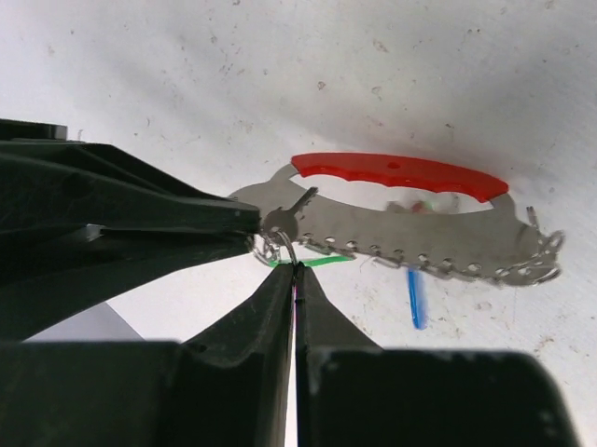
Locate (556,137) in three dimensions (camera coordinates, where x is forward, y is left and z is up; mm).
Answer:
(184, -121, 40)

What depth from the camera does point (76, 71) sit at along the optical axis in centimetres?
39.9

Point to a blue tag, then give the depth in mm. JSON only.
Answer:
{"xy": [415, 298], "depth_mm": 275}

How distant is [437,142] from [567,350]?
0.14m

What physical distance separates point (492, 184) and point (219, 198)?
5.44 inches

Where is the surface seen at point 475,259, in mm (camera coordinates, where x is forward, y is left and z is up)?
(176, -79, -16)

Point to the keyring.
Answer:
[439,244]

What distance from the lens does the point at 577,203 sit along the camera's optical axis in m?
0.19

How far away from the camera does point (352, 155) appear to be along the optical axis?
24.4 centimetres

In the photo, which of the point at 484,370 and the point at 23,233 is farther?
the point at 23,233

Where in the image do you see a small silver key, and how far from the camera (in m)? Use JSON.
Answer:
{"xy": [293, 209], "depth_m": 0.186}

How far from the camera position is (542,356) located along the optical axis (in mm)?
238

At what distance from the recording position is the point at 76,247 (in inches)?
5.68

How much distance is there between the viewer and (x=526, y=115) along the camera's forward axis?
0.618 feet

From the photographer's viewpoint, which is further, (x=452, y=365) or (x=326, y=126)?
(x=326, y=126)

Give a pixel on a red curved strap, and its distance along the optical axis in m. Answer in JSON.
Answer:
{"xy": [396, 169], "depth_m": 0.221}

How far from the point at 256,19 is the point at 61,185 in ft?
0.59

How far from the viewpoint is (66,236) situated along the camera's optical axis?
0.497 ft

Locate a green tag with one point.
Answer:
(325,262)

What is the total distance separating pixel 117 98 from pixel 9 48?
190mm

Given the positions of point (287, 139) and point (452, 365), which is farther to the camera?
point (287, 139)

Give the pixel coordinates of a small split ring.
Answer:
[285,243]

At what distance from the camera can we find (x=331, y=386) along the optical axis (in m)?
0.03
